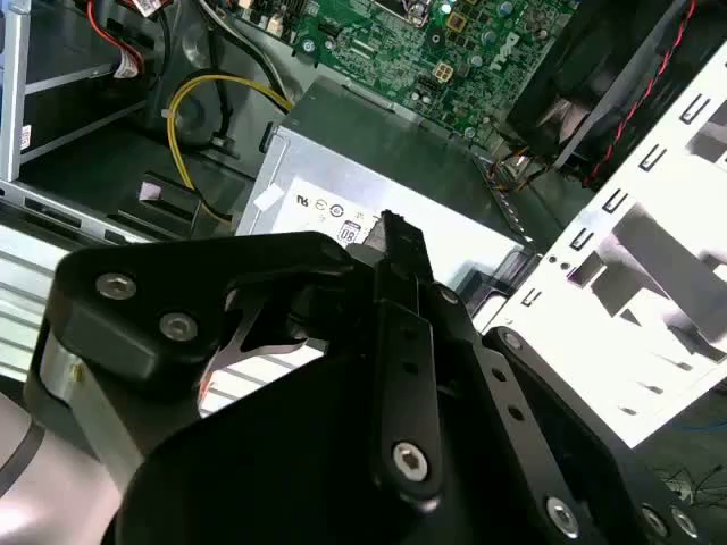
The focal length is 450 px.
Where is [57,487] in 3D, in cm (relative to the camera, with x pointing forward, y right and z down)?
(38.4, -26.3, 18.9)

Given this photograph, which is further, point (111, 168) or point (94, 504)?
point (94, 504)

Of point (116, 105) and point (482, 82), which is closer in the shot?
point (116, 105)

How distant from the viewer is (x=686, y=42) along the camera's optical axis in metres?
0.177

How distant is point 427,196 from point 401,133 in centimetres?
9.7

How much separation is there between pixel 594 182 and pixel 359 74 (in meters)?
0.188

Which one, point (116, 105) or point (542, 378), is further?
point (116, 105)

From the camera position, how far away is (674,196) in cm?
36.5

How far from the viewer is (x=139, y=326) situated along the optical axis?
7.1 cm

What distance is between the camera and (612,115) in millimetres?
190

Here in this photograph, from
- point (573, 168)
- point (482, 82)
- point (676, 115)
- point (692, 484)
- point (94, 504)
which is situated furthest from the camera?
point (692, 484)

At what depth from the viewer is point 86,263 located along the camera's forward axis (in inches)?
3.05

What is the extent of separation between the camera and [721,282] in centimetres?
29.0

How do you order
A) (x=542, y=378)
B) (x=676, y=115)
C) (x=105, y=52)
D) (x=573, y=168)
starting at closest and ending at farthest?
(x=542, y=378)
(x=676, y=115)
(x=573, y=168)
(x=105, y=52)

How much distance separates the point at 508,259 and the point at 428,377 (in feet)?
0.523

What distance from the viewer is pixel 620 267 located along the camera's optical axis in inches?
15.66

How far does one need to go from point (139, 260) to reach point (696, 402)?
207.1 cm

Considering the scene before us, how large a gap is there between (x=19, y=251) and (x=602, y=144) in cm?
28.4

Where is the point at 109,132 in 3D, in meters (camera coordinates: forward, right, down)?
(0.320, -0.181, -0.098)

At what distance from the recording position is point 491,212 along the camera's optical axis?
0.247m

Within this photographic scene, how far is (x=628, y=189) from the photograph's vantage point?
193mm

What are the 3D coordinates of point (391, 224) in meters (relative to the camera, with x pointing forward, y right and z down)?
(0.156, 0.010, -0.015)

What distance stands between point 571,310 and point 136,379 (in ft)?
1.436
